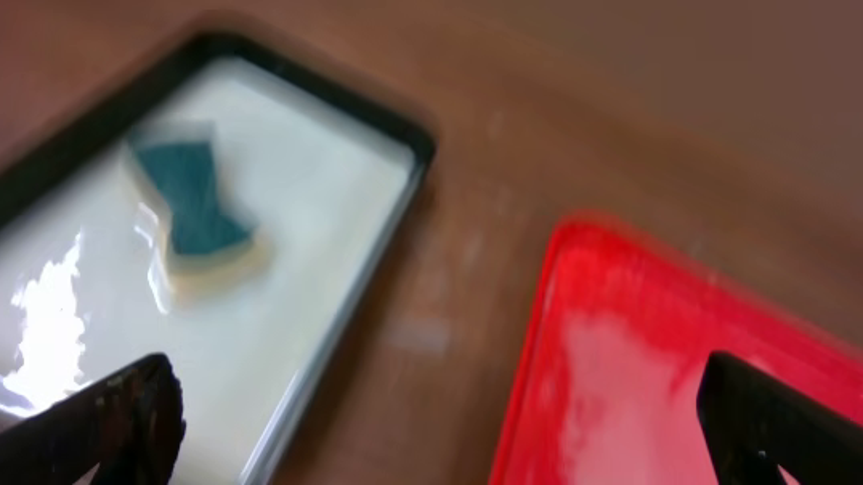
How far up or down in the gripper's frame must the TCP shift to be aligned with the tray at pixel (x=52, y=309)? Down 8.7 cm
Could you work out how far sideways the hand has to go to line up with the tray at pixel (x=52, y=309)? Left 18.9 cm
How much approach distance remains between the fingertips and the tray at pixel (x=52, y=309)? About 13.1 cm
